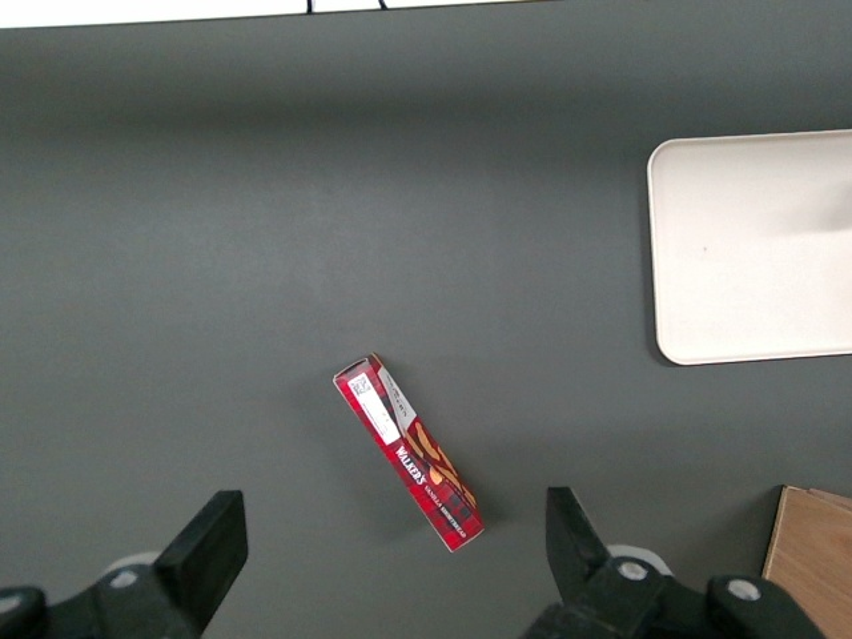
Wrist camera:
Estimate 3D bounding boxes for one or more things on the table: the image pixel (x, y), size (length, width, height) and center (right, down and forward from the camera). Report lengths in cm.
- red biscuit box: [366, 386], [21.0, 4.8, 11.0], [-1.4, 13.2, 55.8] cm

